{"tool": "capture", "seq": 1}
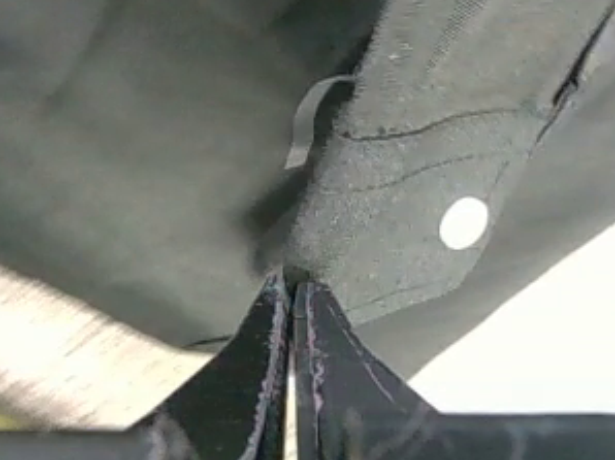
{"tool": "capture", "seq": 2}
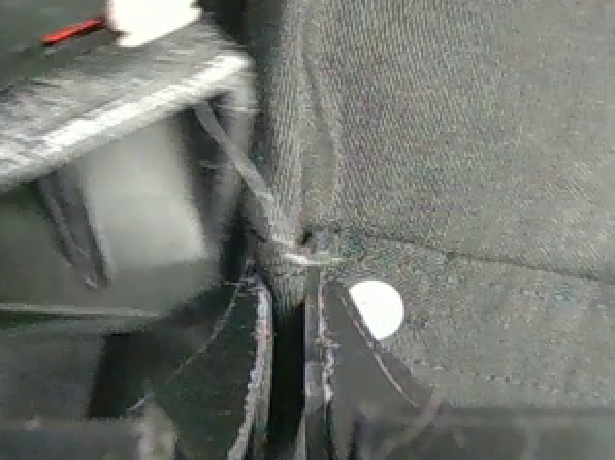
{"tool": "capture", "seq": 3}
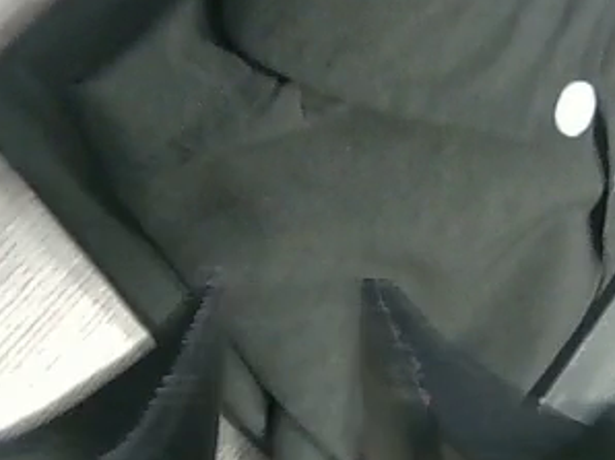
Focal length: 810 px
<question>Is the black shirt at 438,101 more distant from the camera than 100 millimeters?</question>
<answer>Yes</answer>
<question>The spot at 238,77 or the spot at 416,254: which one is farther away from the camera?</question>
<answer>spot at 416,254</answer>
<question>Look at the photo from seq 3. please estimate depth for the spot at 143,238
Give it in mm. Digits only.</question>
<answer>172</answer>
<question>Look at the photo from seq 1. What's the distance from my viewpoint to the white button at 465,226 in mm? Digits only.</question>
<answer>200</answer>
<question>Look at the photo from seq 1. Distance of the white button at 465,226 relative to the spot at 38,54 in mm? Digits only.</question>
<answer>111</answer>
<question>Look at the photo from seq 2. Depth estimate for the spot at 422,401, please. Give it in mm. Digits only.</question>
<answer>89</answer>
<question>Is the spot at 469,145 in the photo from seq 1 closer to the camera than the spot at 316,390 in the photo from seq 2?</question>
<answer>No</answer>
